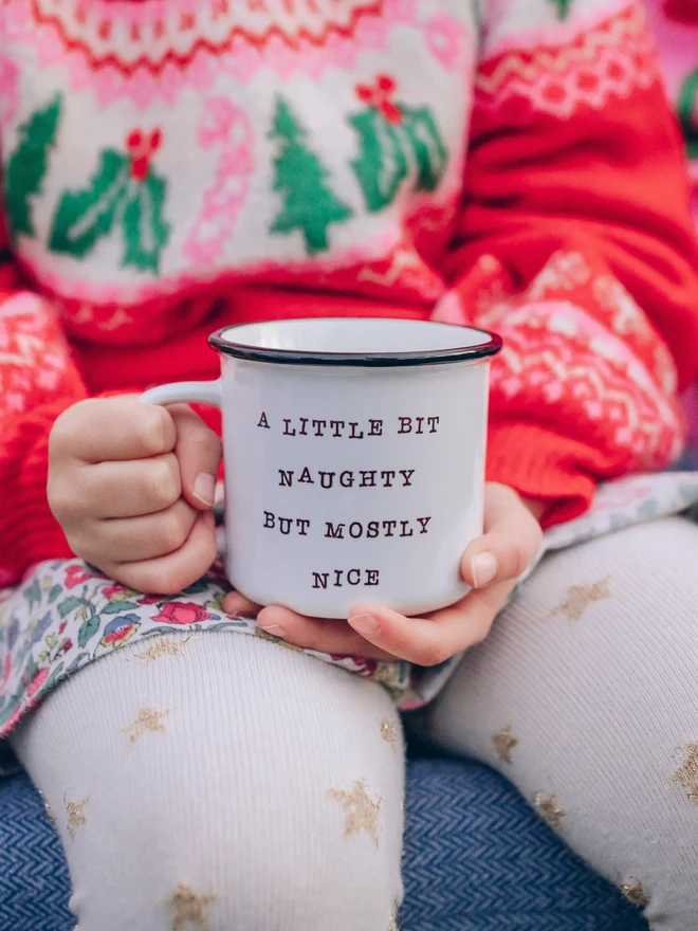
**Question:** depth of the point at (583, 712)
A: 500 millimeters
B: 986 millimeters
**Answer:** A

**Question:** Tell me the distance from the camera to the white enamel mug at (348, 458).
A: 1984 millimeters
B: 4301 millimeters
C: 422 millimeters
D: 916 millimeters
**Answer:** C

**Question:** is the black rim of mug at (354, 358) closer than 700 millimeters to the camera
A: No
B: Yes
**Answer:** B

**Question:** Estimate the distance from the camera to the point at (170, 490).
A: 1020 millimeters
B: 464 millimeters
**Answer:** B

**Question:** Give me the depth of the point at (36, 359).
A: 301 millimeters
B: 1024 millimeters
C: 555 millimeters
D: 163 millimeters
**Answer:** C

